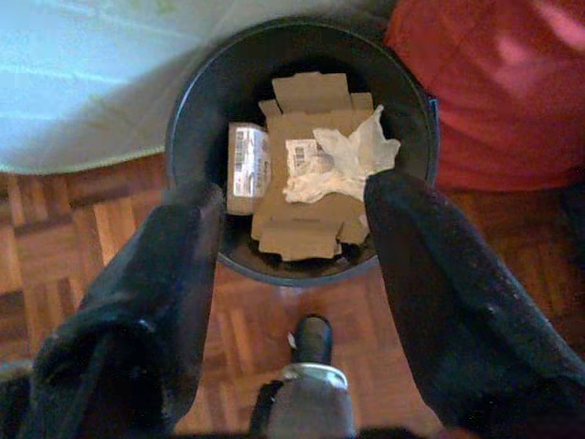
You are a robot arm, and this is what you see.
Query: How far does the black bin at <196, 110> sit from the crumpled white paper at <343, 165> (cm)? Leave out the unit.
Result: 19.9
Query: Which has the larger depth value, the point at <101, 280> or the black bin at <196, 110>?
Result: black bin at <196, 110>
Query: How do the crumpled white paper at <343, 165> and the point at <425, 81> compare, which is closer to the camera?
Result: point at <425, 81>
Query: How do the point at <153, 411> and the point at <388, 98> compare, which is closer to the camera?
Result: point at <153, 411>
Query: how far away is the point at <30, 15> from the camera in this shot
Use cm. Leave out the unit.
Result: 30.2
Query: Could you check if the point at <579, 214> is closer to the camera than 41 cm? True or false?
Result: false
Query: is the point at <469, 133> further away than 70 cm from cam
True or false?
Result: false
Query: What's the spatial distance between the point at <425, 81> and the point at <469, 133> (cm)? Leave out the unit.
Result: 9.9
